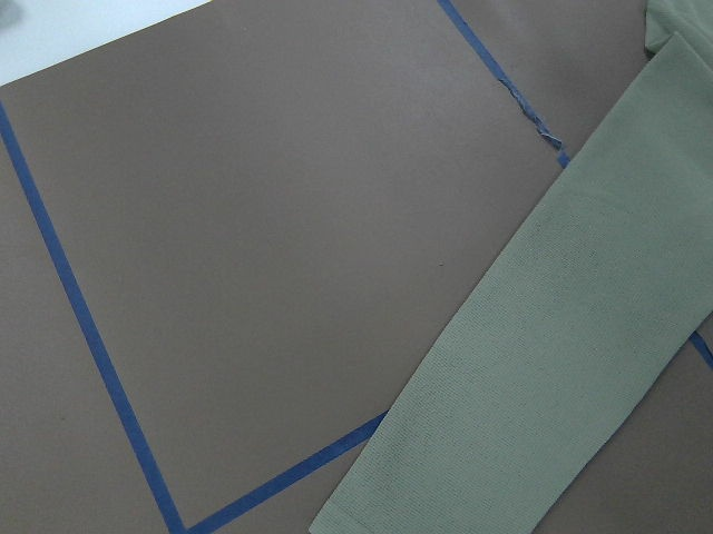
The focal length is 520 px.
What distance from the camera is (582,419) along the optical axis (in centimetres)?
37.7

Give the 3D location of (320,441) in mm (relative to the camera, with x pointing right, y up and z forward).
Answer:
(-26, -121, 366)

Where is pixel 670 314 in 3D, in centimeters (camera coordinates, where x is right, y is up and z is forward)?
(24.4, -3.5, 40.4)

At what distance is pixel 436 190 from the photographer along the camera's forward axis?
42.8 cm

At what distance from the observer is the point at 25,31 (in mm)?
573

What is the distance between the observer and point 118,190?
1.361 ft

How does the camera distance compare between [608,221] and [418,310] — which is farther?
[608,221]

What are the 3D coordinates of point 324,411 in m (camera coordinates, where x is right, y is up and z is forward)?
(-0.023, -0.101, 0.372)

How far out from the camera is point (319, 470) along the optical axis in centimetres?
36.0

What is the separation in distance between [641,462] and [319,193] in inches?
12.33

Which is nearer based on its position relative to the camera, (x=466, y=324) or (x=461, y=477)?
(x=461, y=477)

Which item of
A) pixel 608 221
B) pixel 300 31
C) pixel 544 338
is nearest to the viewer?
pixel 544 338

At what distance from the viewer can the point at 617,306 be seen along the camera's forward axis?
1.325 ft

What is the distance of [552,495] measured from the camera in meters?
0.360

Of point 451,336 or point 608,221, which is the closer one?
point 451,336

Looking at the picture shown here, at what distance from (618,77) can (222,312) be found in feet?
1.330

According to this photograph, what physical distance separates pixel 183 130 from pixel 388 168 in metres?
0.174

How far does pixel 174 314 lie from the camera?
38.8cm

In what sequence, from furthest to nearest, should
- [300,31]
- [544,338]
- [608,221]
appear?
[300,31]
[608,221]
[544,338]

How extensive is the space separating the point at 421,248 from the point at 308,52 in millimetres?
207

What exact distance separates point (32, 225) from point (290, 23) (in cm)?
27.8

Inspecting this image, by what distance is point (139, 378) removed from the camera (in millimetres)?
373

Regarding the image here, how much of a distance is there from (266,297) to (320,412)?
0.309ft
